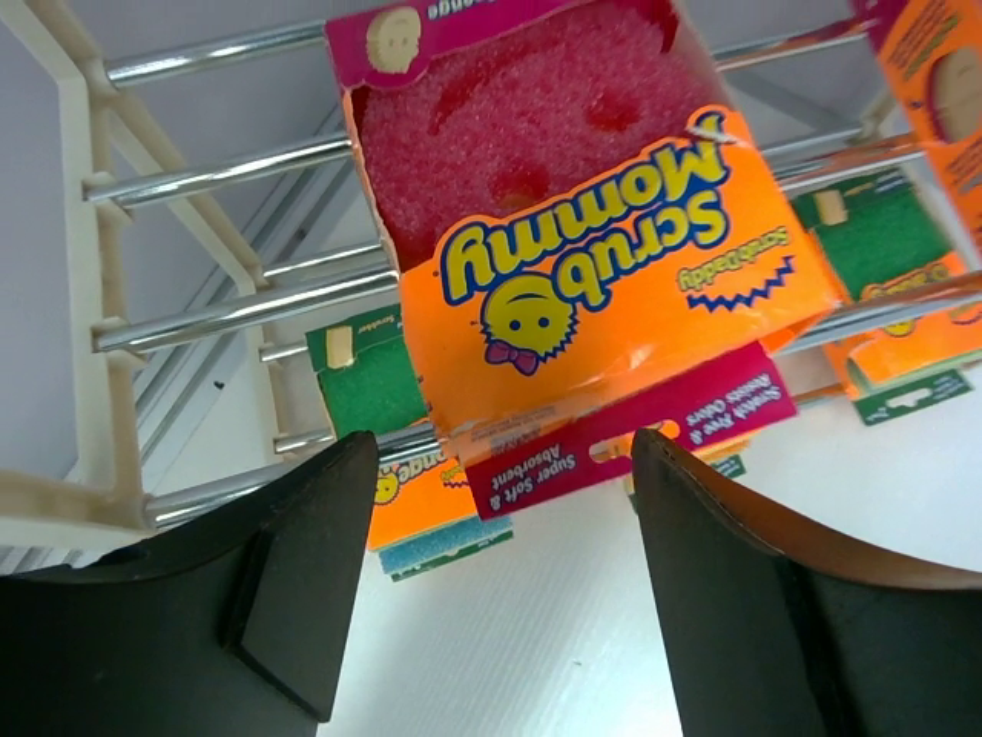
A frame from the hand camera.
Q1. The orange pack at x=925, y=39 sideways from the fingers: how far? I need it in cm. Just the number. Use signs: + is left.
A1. -14.2

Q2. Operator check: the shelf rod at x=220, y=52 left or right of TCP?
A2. left

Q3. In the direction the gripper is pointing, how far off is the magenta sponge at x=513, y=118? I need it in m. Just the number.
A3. 0.080

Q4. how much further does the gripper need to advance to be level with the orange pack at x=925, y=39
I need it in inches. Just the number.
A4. 5.3

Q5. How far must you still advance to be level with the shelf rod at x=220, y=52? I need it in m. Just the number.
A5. 0.157

